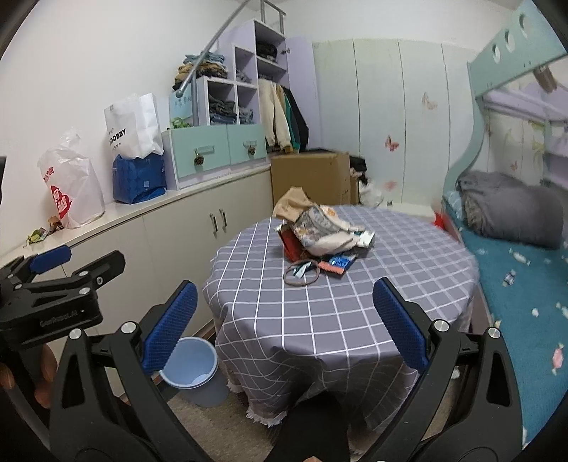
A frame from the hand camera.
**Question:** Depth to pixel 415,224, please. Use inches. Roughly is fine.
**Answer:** Pixel 415,224 sits 21 inches from the camera.

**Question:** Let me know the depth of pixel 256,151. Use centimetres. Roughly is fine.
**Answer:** The estimated depth of pixel 256,151 from the camera is 140 centimetres.

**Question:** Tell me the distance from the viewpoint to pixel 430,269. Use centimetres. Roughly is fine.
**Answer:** Relative to the camera, pixel 430,269 sits at a depth of 34 centimetres.

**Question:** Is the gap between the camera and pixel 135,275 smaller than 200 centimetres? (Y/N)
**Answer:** Y

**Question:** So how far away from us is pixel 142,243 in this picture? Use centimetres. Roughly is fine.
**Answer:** The camera is separated from pixel 142,243 by 71 centimetres.

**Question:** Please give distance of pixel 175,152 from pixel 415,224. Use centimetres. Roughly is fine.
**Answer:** A straight line from pixel 175,152 to pixel 415,224 would be 99 centimetres long.

